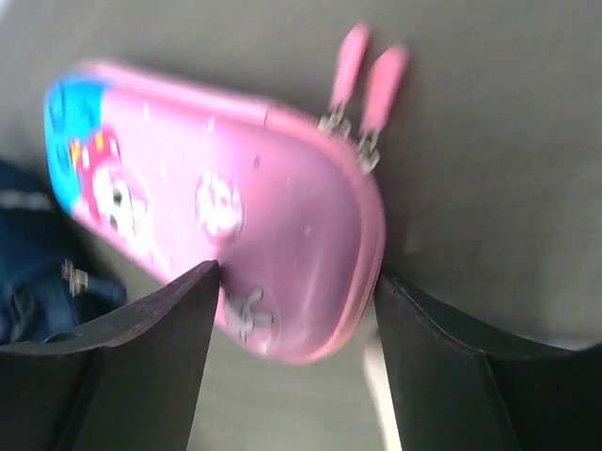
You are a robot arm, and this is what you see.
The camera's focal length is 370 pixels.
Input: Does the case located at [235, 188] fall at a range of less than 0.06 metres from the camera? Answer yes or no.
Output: No
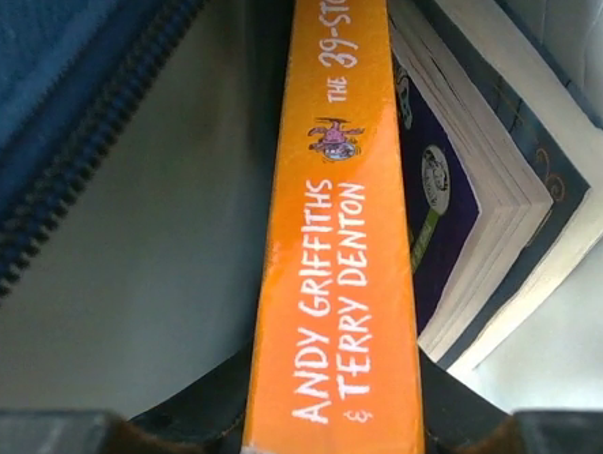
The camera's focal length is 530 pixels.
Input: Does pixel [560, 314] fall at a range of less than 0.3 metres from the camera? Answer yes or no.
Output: Yes
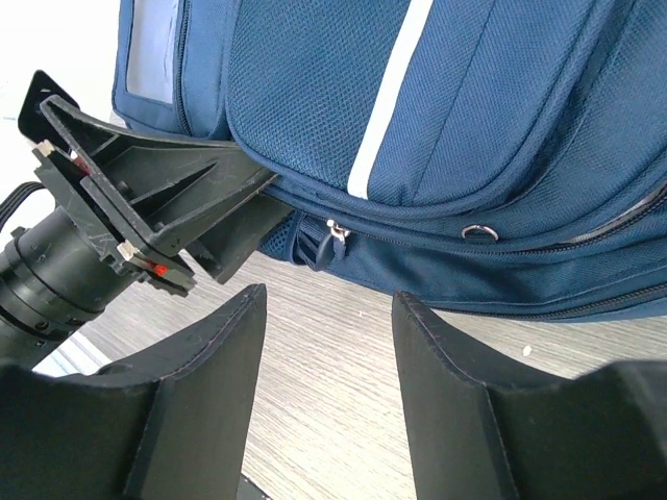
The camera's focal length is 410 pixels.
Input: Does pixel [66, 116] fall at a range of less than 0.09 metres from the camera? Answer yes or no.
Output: No
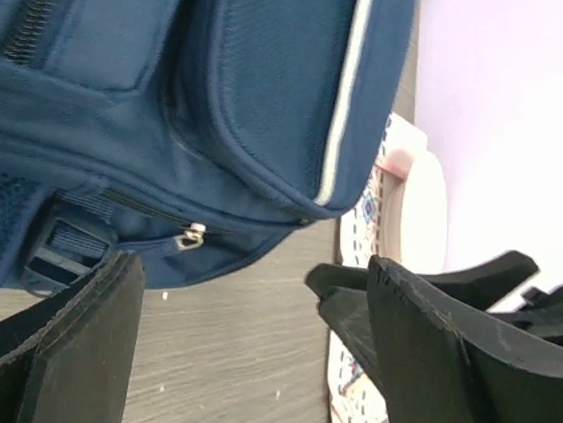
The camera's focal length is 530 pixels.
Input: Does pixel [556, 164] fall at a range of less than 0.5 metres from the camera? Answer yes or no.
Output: No
